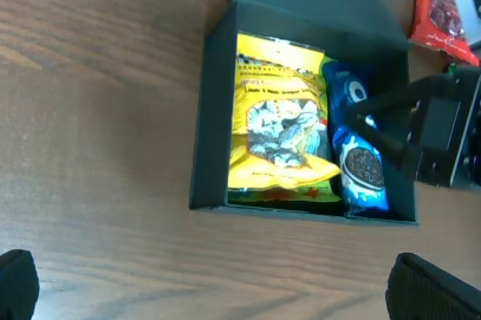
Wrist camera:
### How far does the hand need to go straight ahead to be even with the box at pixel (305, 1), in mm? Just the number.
325

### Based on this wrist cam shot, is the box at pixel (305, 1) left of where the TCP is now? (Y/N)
N.

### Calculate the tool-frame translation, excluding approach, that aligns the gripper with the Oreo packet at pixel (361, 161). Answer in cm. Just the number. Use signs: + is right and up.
[+15.1, -11.8]

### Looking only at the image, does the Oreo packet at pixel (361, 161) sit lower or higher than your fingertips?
Higher.

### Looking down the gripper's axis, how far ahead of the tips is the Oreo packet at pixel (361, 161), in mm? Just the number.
261

